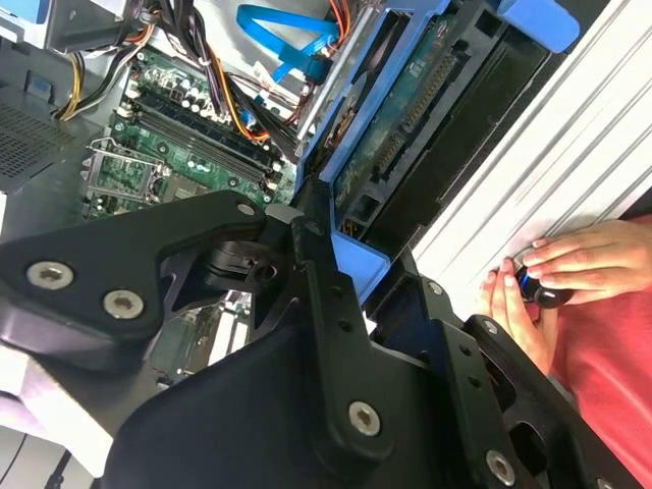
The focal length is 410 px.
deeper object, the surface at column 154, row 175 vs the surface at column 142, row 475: The surface at column 154, row 175
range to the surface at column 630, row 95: 40 cm
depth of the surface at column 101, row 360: 7 cm
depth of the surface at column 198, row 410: 6 cm
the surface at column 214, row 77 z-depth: 32 cm
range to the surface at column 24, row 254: 7 cm
